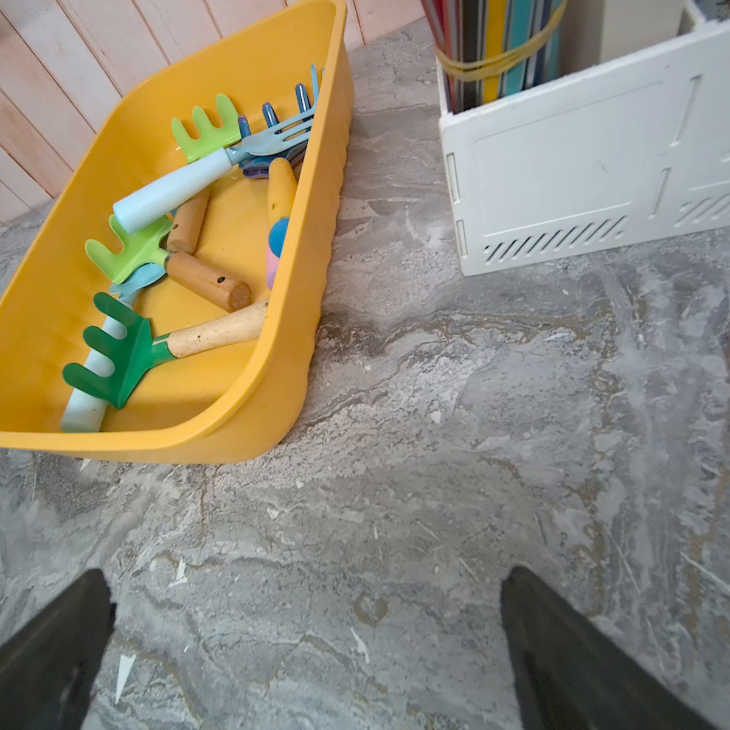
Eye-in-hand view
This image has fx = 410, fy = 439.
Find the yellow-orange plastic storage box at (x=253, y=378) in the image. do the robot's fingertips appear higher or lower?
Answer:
Lower.
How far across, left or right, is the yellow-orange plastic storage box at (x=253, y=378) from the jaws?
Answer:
Left by 0.9 in.
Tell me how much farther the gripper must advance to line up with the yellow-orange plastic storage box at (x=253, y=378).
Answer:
~3.3 in.
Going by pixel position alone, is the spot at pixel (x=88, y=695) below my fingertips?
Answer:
Yes.
